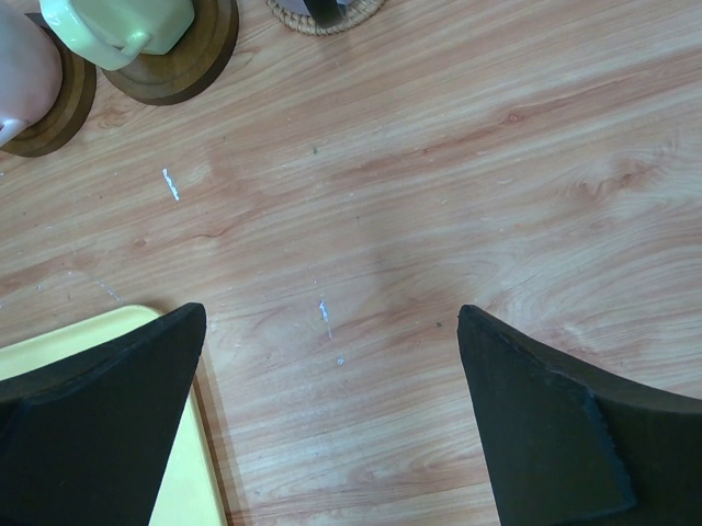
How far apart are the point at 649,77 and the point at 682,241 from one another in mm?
94

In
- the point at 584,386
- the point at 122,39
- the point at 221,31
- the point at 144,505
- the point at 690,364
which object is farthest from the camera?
the point at 221,31

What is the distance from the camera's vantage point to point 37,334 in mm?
317

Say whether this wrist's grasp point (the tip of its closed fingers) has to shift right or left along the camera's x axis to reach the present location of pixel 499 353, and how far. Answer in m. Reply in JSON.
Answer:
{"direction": "right", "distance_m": 0.046}

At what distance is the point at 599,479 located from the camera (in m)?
0.068

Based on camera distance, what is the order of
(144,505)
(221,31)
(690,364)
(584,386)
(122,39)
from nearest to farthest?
(584,386) < (144,505) < (690,364) < (122,39) < (221,31)

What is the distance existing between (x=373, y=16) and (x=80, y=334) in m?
0.300

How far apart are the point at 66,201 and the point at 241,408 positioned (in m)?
0.206

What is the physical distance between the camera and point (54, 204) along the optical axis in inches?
12.66

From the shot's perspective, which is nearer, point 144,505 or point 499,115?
point 144,505

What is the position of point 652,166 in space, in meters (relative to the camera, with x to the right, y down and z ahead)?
(0.169, -0.052, 0.234)

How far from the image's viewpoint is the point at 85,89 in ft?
1.022

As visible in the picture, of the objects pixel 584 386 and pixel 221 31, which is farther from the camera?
pixel 221 31

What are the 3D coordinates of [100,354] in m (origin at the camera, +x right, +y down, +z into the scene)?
(-0.057, 0.022, 0.097)

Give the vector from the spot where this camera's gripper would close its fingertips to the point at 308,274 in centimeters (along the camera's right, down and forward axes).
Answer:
(-1.9, -1.0, 12.4)

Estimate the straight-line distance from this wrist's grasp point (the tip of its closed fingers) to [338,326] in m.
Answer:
0.120

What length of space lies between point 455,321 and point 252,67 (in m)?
0.216

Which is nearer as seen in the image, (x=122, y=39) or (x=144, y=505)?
(x=144, y=505)

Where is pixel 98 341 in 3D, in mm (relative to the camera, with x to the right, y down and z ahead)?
(-179, 58, 303)

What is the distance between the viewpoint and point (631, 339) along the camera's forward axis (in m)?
0.230

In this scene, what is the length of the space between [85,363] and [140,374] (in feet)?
0.052

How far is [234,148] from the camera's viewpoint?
0.954ft

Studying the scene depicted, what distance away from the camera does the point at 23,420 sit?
6.7cm

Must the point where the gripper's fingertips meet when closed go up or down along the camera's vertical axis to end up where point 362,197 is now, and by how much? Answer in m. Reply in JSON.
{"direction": "up", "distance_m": 0.059}

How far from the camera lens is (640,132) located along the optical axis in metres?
0.236

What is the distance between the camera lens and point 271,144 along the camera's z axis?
0.285 metres

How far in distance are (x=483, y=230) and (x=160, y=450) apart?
20.1 cm
